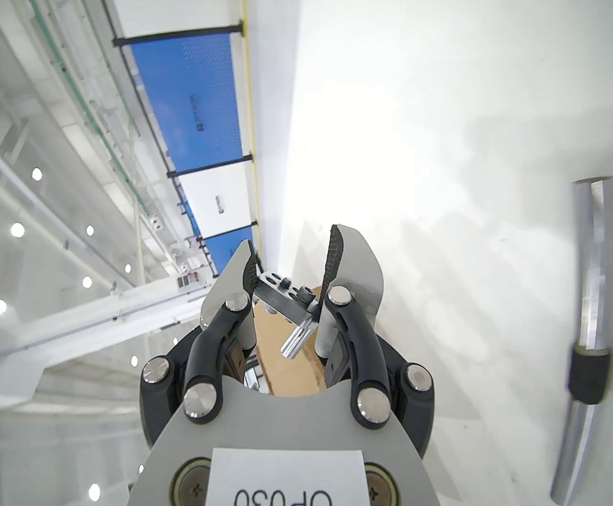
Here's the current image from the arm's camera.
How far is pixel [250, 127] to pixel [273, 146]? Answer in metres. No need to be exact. Approximately 0.83 m
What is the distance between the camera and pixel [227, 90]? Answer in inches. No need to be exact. Approximately 97 in
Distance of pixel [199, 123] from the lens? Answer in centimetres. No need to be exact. Approximately 262 cm
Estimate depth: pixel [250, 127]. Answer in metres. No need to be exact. Approximately 2.89 m
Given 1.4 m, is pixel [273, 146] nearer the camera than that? No
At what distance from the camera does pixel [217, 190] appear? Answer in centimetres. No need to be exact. Approximately 341 cm
